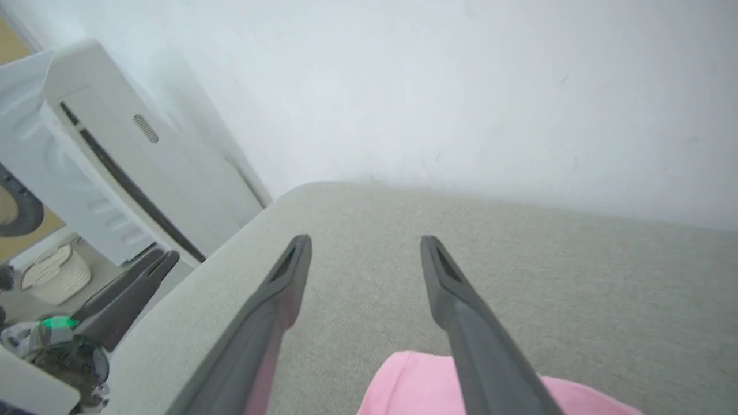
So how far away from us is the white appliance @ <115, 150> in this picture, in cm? 72.5
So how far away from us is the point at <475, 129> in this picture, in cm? 49.3
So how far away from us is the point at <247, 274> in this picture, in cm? 38.0
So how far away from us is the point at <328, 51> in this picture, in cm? 55.6
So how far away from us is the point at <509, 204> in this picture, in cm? 34.9
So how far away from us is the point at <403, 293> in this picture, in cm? 28.2
